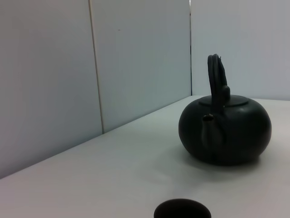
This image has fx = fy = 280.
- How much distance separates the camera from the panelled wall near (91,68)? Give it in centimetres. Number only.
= 54.2
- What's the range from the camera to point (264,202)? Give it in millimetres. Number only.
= 309
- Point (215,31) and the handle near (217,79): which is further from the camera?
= point (215,31)
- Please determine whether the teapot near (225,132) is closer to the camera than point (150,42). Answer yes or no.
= yes
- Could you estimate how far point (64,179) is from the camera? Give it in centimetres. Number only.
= 39.9
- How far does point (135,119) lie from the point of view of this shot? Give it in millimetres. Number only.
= 671
